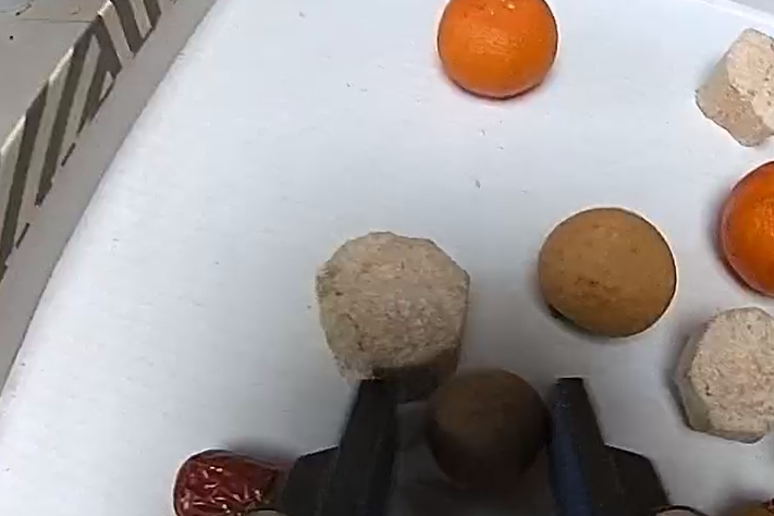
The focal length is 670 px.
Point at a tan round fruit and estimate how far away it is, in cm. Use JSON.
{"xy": [607, 270], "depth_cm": 12.6}
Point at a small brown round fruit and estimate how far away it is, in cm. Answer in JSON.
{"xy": [487, 417], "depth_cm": 10.8}
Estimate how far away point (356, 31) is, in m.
0.182
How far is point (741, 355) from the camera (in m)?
0.123
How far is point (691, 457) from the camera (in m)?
0.128
